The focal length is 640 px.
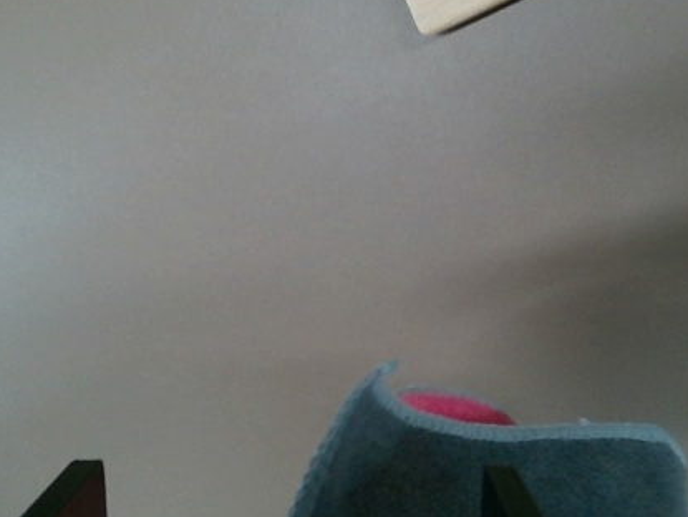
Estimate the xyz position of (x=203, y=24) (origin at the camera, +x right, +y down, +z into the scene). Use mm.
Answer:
(-77, -128, 345)

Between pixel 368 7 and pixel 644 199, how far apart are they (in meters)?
0.161

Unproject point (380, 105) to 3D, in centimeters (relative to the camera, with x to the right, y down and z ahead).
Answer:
(1.9, -7.8, 32.7)

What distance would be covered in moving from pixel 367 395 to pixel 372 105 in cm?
18.5

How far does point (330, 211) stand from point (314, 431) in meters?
0.148

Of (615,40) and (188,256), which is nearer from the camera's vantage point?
(615,40)

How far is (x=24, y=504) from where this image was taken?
54.4cm

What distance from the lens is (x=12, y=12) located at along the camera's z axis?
384 mm

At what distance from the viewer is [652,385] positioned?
32.7 centimetres

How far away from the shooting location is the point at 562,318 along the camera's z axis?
1.088 feet

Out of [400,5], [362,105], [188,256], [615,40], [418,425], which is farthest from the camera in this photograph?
[188,256]

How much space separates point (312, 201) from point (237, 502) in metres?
0.233

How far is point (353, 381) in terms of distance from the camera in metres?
0.387

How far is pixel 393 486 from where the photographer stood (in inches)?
7.09

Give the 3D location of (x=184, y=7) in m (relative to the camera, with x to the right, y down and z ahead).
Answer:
(-0.087, -0.137, 0.345)

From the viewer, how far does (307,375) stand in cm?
39.8

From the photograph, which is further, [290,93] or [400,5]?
[290,93]

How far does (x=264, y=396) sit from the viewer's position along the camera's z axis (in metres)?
0.415

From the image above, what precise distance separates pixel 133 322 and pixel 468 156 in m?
0.251

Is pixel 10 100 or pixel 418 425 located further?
pixel 10 100

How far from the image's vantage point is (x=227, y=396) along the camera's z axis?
1.397ft

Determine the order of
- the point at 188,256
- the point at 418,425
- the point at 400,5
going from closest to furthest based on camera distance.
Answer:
the point at 418,425 → the point at 400,5 → the point at 188,256

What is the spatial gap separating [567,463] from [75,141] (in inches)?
13.54
